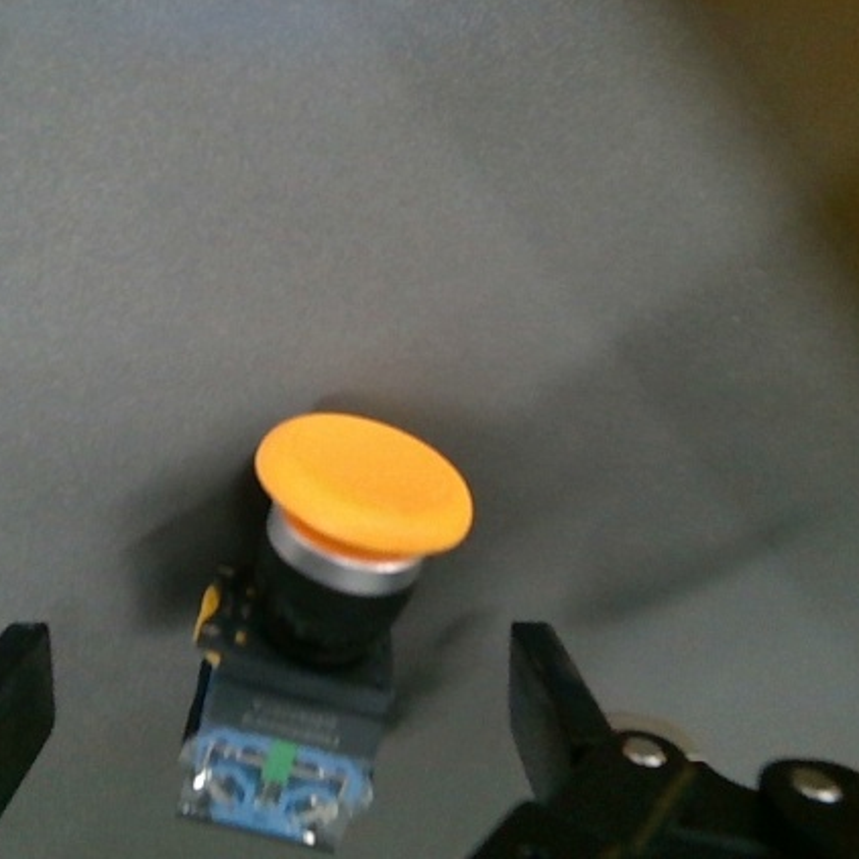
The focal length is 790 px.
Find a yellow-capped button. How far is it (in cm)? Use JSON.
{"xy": [359, 483], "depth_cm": 13.8}
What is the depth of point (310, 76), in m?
0.136
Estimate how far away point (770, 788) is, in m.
0.097
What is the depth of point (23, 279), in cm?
14.6
